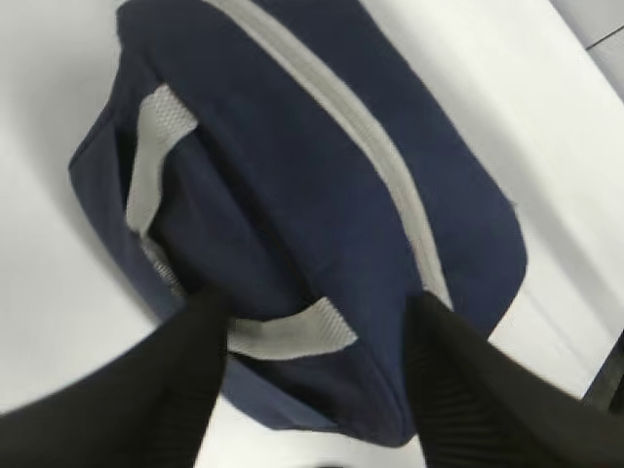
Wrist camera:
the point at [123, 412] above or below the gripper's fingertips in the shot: Below.
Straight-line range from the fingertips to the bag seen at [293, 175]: 77 millimetres.
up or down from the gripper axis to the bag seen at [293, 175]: Up.
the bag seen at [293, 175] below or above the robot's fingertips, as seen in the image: Above.
